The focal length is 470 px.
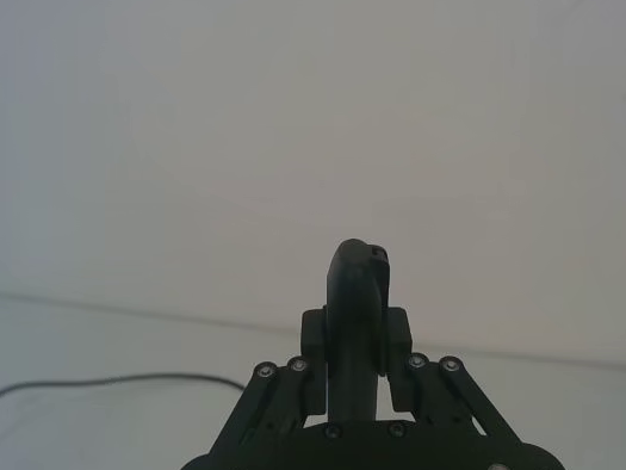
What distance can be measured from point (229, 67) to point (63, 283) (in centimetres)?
44.0

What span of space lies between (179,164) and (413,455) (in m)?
0.537

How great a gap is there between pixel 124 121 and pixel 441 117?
0.384 m

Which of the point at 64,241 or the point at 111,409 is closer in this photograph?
the point at 111,409

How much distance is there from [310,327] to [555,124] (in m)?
0.387

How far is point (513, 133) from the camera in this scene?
0.453m

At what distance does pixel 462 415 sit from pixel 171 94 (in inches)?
20.65

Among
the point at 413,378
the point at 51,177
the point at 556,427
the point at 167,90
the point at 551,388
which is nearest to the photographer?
the point at 413,378

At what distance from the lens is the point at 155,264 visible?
26.05 inches

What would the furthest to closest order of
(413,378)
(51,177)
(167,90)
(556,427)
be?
(51,177)
(167,90)
(556,427)
(413,378)

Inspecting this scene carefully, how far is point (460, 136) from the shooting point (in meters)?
0.470

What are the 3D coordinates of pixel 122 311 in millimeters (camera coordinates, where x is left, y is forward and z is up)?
(268, 671, -108)

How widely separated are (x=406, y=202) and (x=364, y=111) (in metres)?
0.108

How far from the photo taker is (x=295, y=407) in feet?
0.449

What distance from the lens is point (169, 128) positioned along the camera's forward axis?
22.63 inches

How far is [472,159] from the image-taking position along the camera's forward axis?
0.474 meters

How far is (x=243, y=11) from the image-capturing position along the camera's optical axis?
1.621ft

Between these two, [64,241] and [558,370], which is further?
[64,241]

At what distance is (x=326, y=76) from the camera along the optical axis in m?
0.494

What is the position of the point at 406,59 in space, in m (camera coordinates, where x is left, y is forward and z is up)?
(-0.093, 0.462, 0.175)

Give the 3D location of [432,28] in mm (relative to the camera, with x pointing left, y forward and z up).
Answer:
(-115, 444, 199)

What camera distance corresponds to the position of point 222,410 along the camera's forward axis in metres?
0.460
